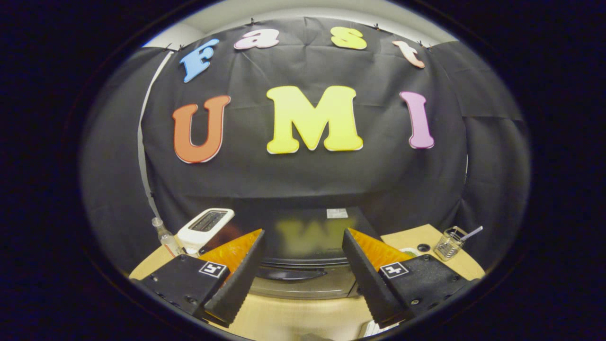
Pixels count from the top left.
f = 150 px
<question>Could you estimate how much farther the wooden table at column 416, row 237 is from the camera than the black toaster oven at column 307, row 237?</question>
<answer>6.5 inches farther.</answer>
<question>the depth at the white pop-up toaster at column 206, row 228?</question>
<answer>Roughly 12.1 inches from the viewpoint.</answer>
<question>How far into the scene is the dark handle at column 289, row 273, counting from the camera?</question>
<answer>Maybe 6.7 inches.</answer>
